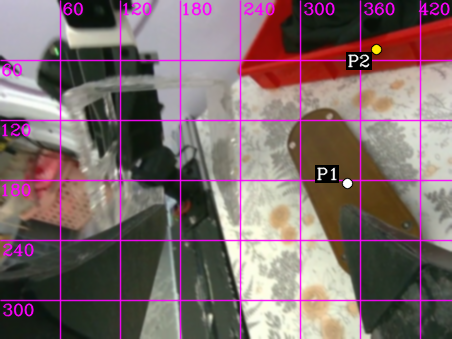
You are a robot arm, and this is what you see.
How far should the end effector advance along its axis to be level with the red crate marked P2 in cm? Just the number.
35.6
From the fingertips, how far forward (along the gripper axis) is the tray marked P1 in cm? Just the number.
17.0
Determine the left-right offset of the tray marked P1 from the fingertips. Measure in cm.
12.6 to the right
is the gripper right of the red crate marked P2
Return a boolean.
False
